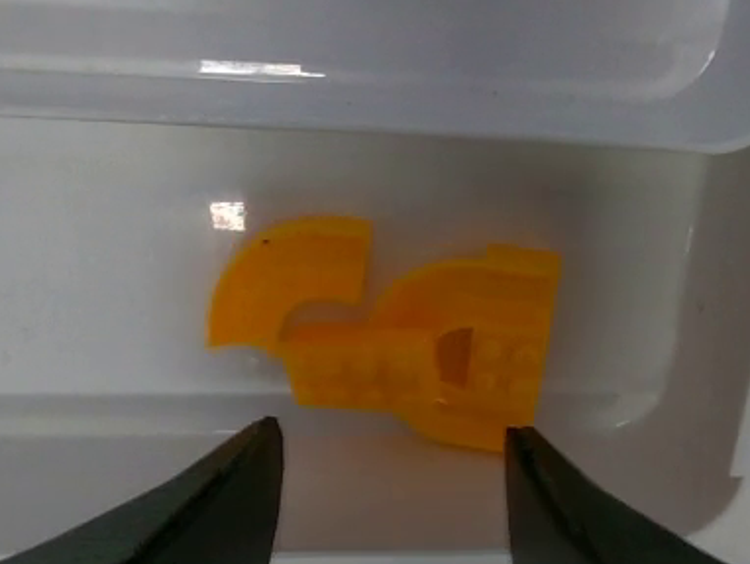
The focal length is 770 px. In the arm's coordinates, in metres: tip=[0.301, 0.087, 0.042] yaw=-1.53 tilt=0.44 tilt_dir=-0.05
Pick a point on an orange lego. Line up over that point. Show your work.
Orange lego: at (448, 352)
Going straight down, the gripper lands at: (391, 384)
Error right in the image ≈ 0.012 m
Error up in the image ≈ 0.007 m
Image right, in the arm's axes = (cos(yaw), sin(yaw)) = (cos(-1.53), sin(-1.53)) = (0.041, -0.999)
Image up, in the arm's axes = (-sin(yaw), cos(yaw)) = (0.999, 0.041)
Move = error right × image right + error up × image up = 0.012 × (0.041, -0.999) + 0.007 × (0.999, 0.041) = (0.007, -0.012) m
New position = tip + move = (0.301, 0.087) + (0.007, -0.012) = (0.308, 0.075) m
Length of the move = √(0.007² + (-0.012)²) = 0.014 m
Lined up before moving (within 0.02 m)? 0.014 < 0.02, so yes
